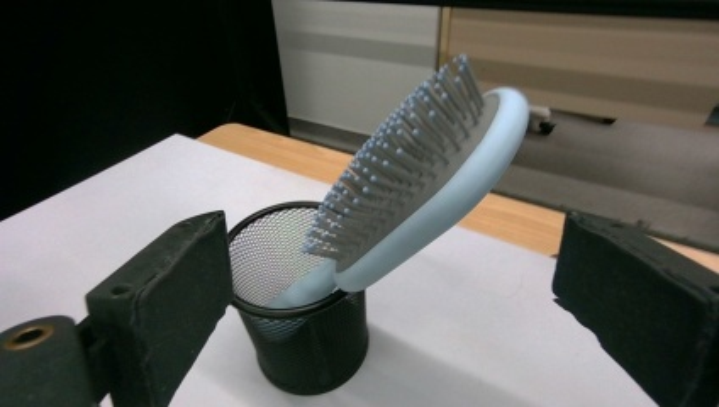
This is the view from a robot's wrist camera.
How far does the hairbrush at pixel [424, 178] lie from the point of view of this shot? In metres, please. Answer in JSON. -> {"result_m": 0.126}
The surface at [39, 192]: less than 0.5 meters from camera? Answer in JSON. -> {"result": false}
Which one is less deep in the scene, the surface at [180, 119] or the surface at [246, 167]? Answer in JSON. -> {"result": "surface at [246, 167]"}
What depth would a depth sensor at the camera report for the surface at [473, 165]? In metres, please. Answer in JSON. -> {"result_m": 0.116}
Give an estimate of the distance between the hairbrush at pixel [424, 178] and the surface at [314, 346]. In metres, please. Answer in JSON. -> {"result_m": 0.130}
